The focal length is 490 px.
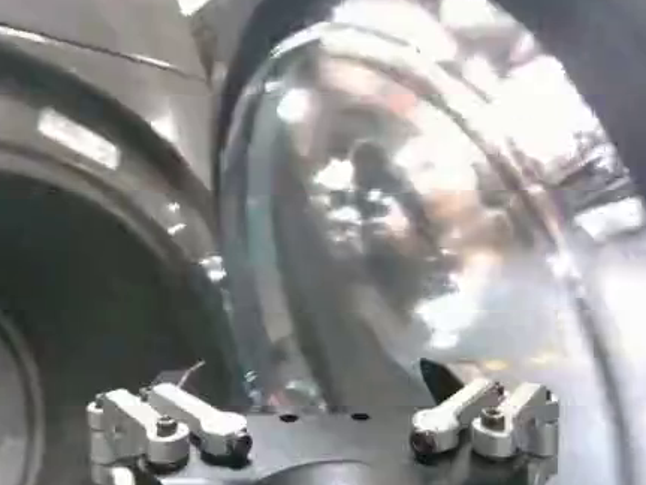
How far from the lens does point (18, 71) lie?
14.96 inches

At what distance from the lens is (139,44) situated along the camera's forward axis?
520 mm

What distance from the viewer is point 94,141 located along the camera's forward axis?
434 mm

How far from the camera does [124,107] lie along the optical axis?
46.1 cm

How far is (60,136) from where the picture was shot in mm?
408

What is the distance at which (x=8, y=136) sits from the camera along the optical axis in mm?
374
